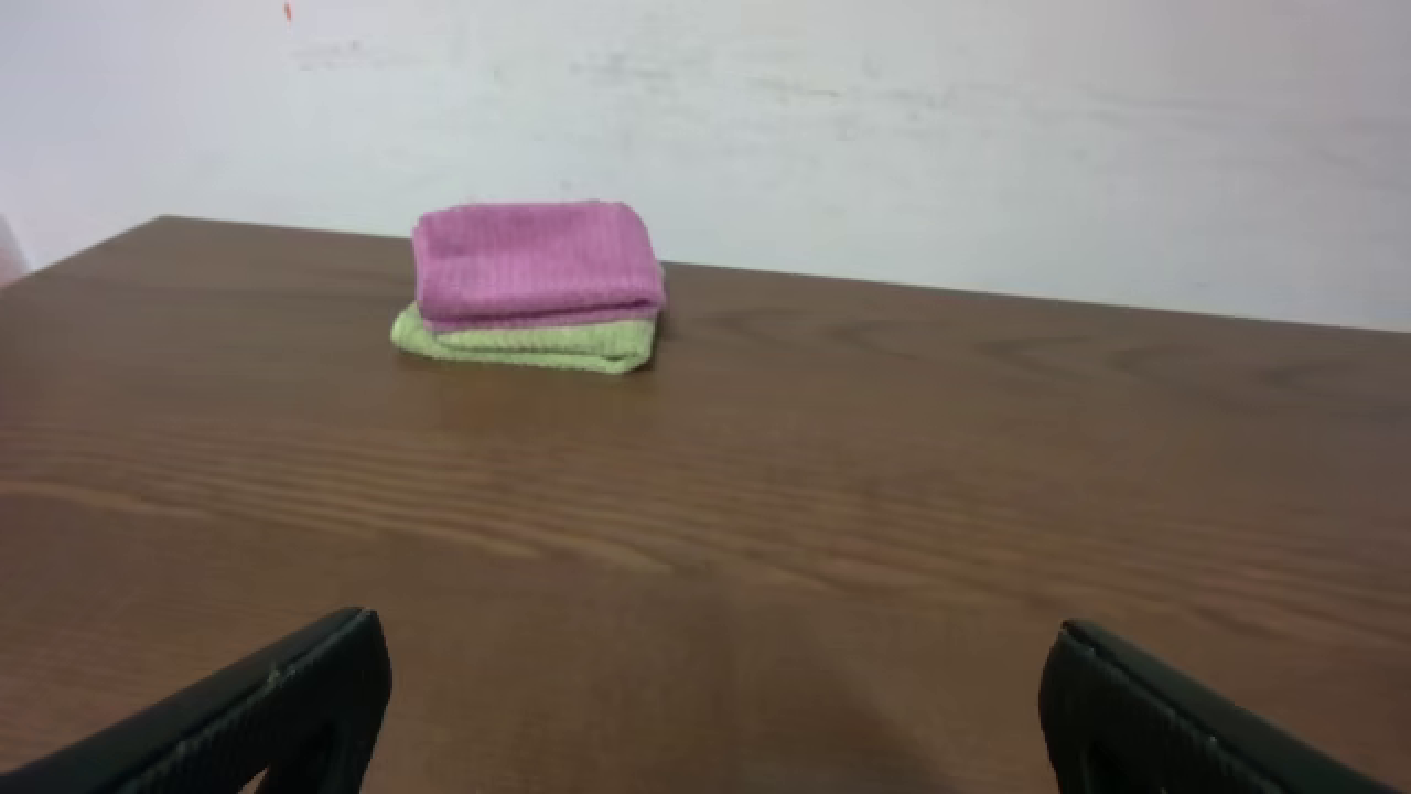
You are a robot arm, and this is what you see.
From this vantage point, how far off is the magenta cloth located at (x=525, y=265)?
0.466 metres
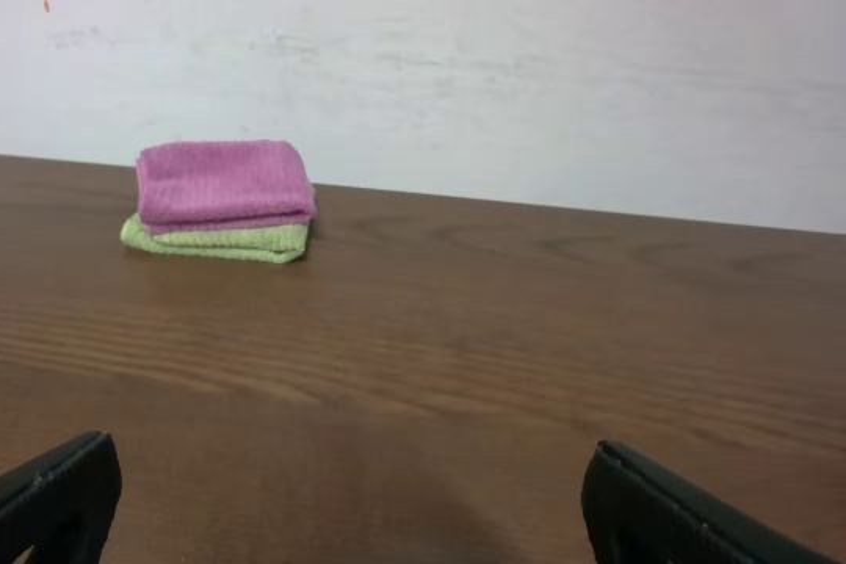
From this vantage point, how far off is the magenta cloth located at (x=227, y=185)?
0.466 metres
